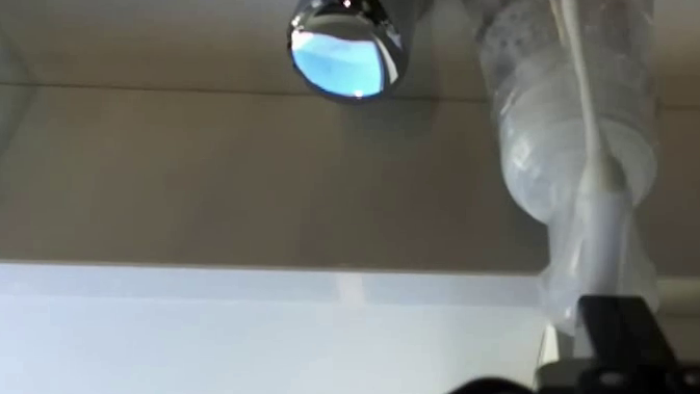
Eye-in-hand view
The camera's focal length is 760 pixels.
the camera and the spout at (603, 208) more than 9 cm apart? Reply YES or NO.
YES.
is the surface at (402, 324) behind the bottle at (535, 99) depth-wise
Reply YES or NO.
YES.
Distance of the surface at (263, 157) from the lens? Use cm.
Roughly 32.1 cm.
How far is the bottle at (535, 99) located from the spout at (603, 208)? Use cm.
Roughly 4.2 cm.
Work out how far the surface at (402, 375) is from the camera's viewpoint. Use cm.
Roughly 31.9 cm.
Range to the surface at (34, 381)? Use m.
Roughly 0.344 m.
